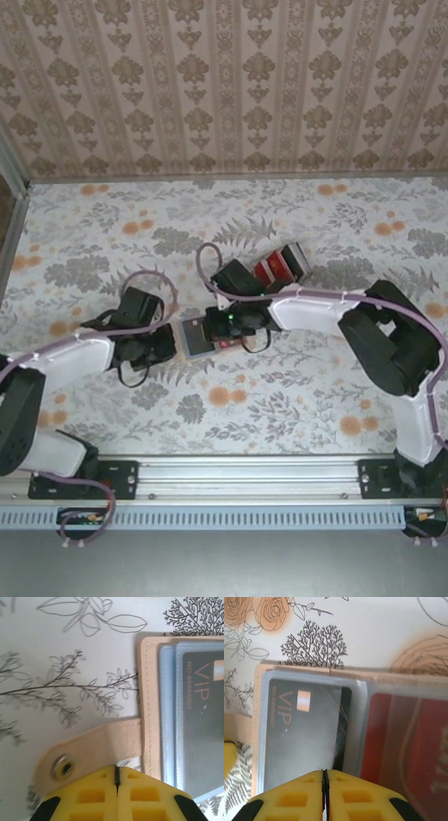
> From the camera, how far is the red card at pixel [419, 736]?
roughly 3.3 in
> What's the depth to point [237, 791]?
roughly 5.9 in
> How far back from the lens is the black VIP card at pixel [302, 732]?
roughly 4.1 in
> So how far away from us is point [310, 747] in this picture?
roughly 4.1 in
